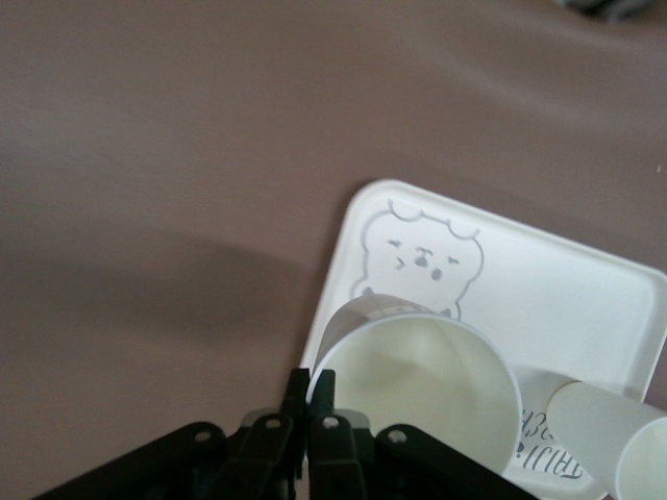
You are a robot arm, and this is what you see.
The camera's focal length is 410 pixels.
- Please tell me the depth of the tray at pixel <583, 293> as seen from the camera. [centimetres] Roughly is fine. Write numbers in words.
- thirty-four centimetres
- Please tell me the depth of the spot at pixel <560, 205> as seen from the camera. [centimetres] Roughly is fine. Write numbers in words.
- thirty-three centimetres
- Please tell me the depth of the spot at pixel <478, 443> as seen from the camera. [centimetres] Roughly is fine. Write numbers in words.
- sixteen centimetres
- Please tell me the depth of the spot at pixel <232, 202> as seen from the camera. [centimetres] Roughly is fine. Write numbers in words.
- twenty-eight centimetres
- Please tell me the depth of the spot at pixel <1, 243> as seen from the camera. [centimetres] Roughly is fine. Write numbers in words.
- twenty-six centimetres
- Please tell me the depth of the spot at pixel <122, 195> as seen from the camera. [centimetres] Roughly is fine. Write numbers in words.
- twenty-seven centimetres
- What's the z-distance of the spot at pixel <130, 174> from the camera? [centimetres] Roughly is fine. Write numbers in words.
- twenty-seven centimetres
